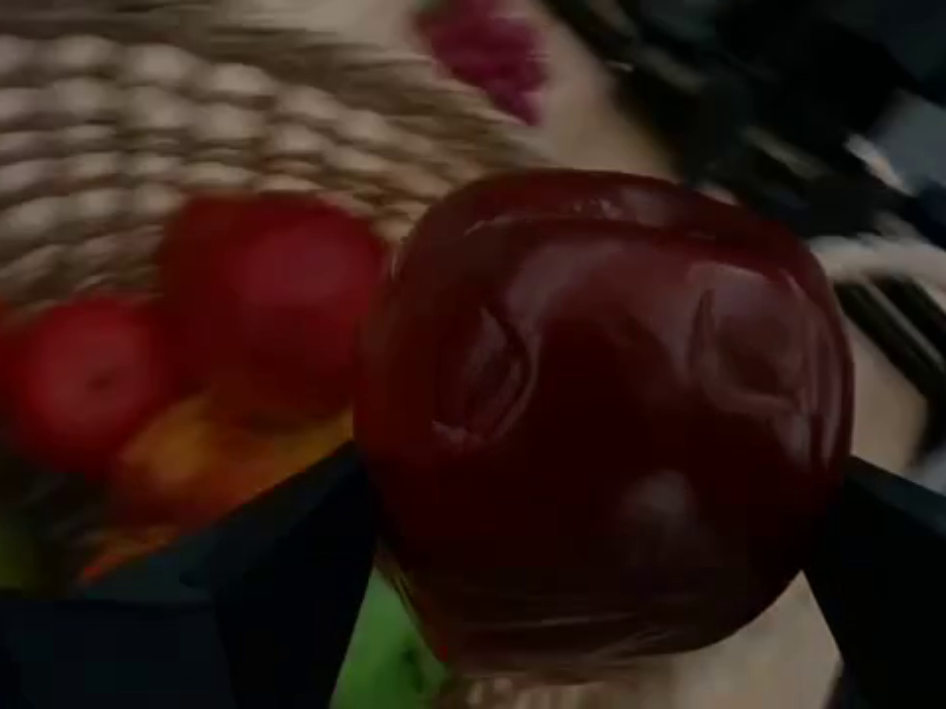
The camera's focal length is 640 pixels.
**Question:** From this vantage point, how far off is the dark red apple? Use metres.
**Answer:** 0.078

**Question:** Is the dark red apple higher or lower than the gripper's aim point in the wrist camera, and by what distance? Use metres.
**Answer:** up by 0.025

